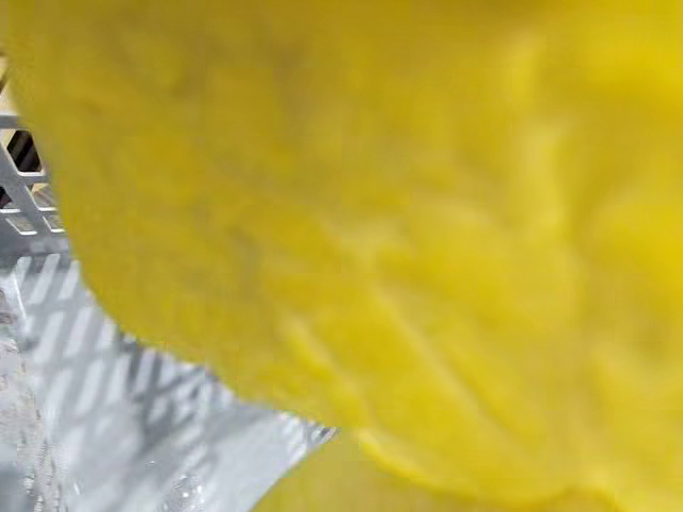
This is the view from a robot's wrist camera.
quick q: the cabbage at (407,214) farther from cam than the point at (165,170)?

No.

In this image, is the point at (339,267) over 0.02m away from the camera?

Yes.

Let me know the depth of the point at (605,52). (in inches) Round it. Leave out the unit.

1

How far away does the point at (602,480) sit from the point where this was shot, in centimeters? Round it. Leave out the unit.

5

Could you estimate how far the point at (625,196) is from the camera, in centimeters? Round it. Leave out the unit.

3

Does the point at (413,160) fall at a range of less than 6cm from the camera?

Yes.

